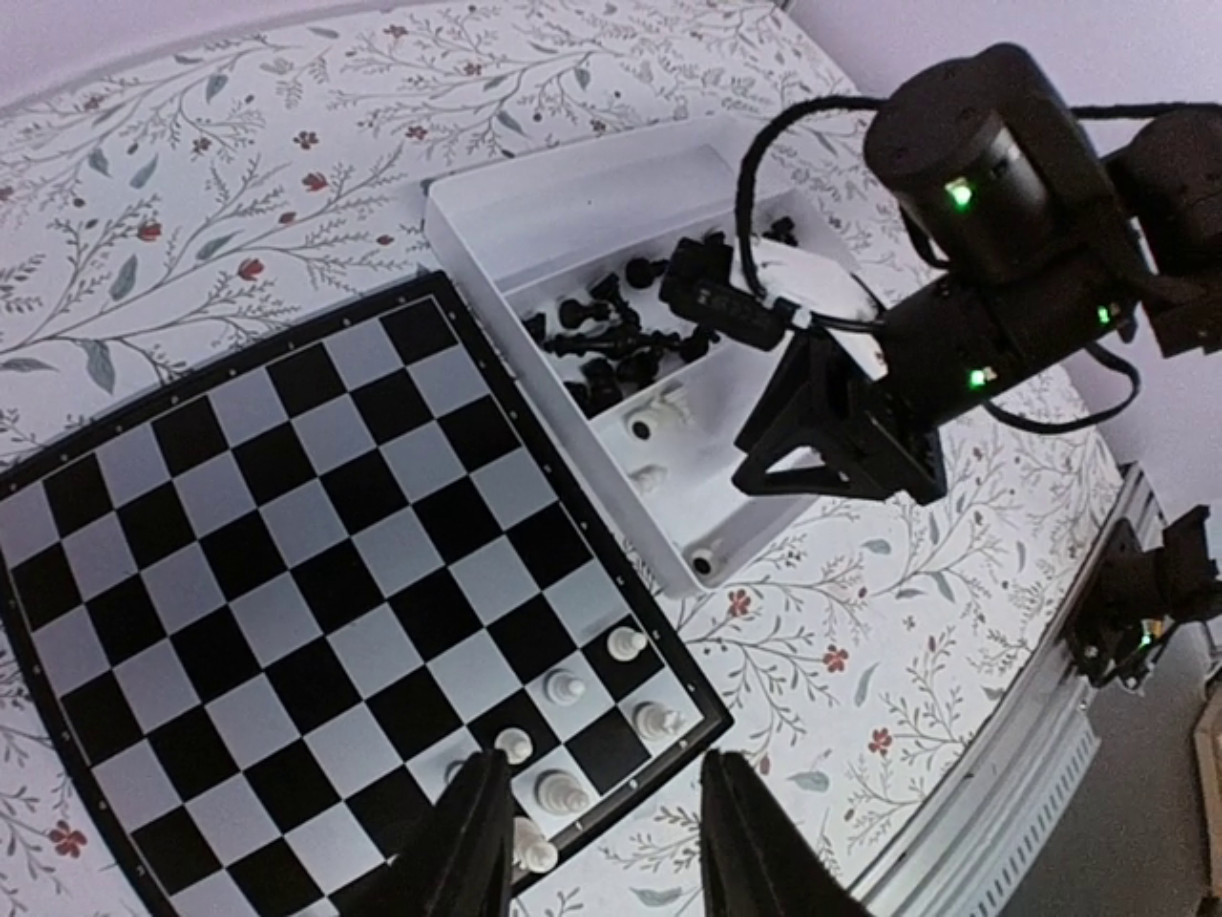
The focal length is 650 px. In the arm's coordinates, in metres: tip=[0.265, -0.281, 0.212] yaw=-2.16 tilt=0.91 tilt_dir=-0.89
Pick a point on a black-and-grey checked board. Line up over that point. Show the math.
Black-and-grey checked board: at (308, 572)
Going straight down, the gripper lands at: (451, 734)
Error right in the image: about -0.068 m
Error up in the image: about 0.064 m
Image right, in the arm's axes = (cos(yaw), sin(yaw)) = (cos(-2.16), sin(-2.16)) = (-0.556, -0.831)
Image up, in the arm's axes = (-sin(yaw), cos(yaw)) = (0.831, -0.556)
Move = error right * image right + error up * image up = -0.068 * (-0.556, -0.831) + 0.064 * (0.831, -0.556) = (0.091, 0.021) m
New position = tip + move = (0.265, -0.281) + (0.091, 0.021) = (0.356, -0.260) m
Distance to move = sqrt(0.091^2 + 0.021^2) = 0.093 m
Lined up before moving (within 0.02 m)? 0.093 >= 0.02, so no
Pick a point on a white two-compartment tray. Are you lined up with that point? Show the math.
White two-compartment tray: at (527, 230)
Going straight down, the gripper lands at: (451, 734)
Error right in the image: about 0.022 m
Error up in the image: about 0.286 m
Image right, in the arm's axes = (cos(yaw), sin(yaw)) = (cos(-2.16), sin(-2.16)) = (-0.556, -0.831)
Image up, in the arm's axes = (-sin(yaw), cos(yaw)) = (0.831, -0.556)
Move = error right * image right + error up * image up = 0.022 * (-0.556, -0.831) + 0.286 * (0.831, -0.556) = (0.225, -0.177) m
New position = tip + move = (0.265, -0.281) + (0.225, -0.177) = (0.490, -0.458) m
Distance to move = sqrt(0.225^2 + (-0.177)^2) = 0.286 m
Lined up (within 0.02 m)? 0.286 >= 0.02, so no
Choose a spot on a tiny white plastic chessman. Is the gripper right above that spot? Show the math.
Tiny white plastic chessman: at (625, 640)
Going straight down, the gripper lands at: (451, 734)
Error right in the image: about 0.077 m
Error up in the image: about 0.045 m
Image right, in the arm's axes = (cos(yaw), sin(yaw)) = (cos(-2.16), sin(-2.16)) = (-0.556, -0.831)
Image up, in the arm's axes = (-sin(yaw), cos(yaw)) = (0.831, -0.556)
Move = error right * image right + error up * image up = 0.077 * (-0.556, -0.831) + 0.045 * (0.831, -0.556) = (-0.005, -0.089) m
New position = tip + move = (0.265, -0.281) + (-0.005, -0.089) = (0.260, -0.370) m
Distance to move = sqrt((-0.005)^2 + (-0.089)^2) = 0.089 m
Lined up (within 0.02 m)? 0.089 >= 0.02, so no
